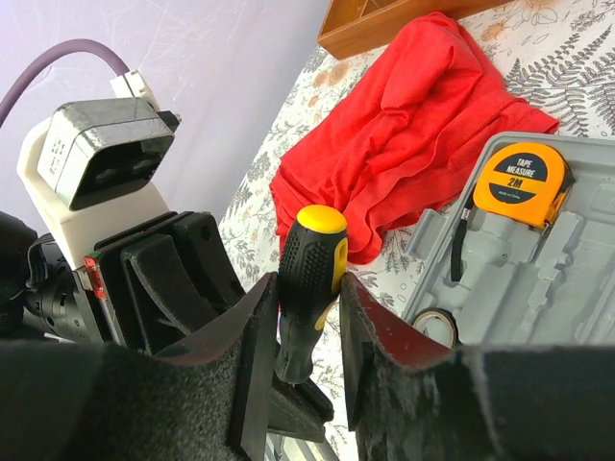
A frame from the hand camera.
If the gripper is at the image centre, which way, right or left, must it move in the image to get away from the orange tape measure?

left

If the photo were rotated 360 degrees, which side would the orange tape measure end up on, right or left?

right

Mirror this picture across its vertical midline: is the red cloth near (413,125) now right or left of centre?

left

